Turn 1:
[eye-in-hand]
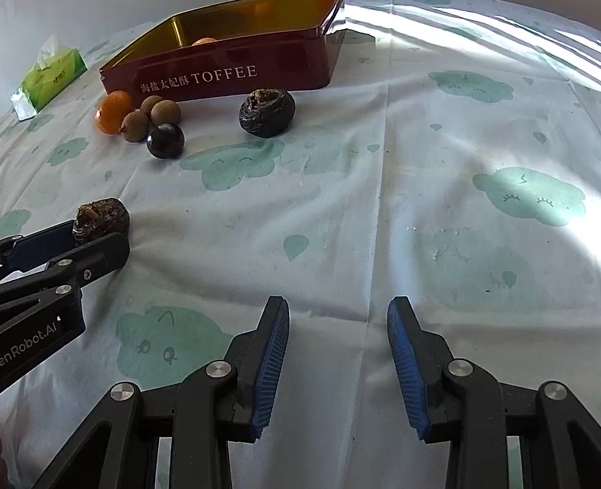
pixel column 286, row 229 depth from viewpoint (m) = 0.162
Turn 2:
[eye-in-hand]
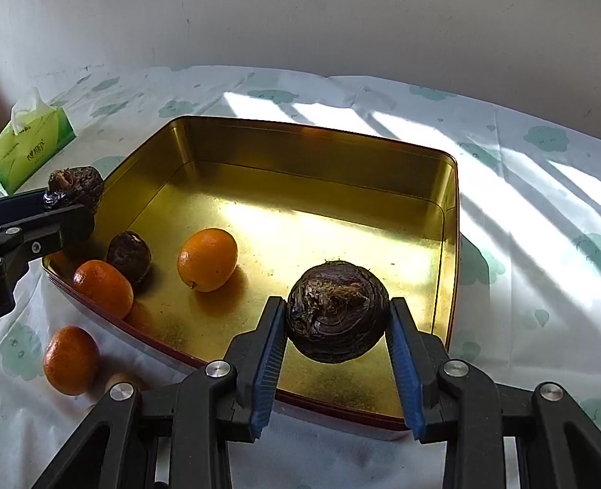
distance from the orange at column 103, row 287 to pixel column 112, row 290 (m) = 0.006
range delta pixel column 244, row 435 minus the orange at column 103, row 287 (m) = -0.099
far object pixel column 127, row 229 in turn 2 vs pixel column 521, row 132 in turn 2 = pixel column 521, row 132 in turn 2
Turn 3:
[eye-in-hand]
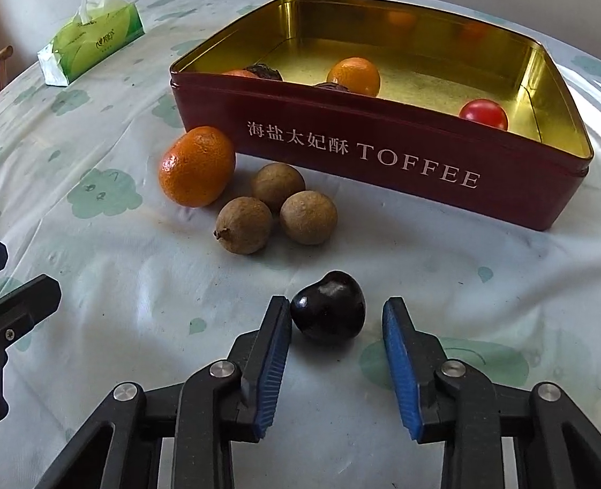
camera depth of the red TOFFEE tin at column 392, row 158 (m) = 0.148
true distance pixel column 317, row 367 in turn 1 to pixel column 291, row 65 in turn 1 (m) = 0.213
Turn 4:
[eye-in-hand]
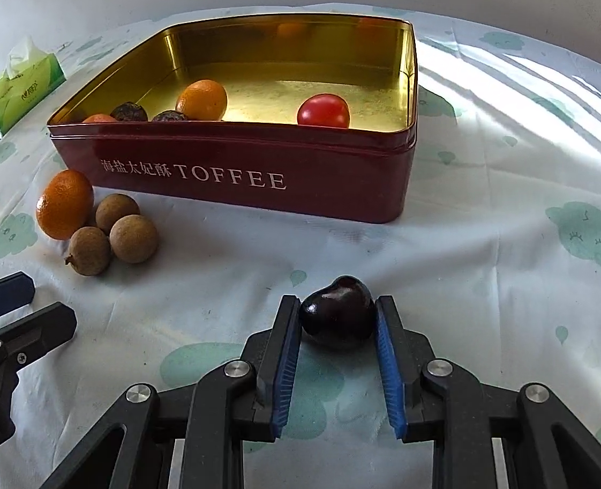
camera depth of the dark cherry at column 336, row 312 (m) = 0.112
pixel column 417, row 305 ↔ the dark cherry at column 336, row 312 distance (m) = 0.039
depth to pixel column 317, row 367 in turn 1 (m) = 0.120
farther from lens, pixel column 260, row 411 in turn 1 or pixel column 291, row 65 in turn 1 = pixel column 291, row 65 in turn 1
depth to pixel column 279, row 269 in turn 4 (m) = 0.146
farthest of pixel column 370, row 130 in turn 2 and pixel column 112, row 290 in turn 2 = pixel column 370, row 130 in turn 2
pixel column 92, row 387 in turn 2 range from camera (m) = 0.161
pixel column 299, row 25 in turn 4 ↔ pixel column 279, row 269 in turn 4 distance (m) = 0.218
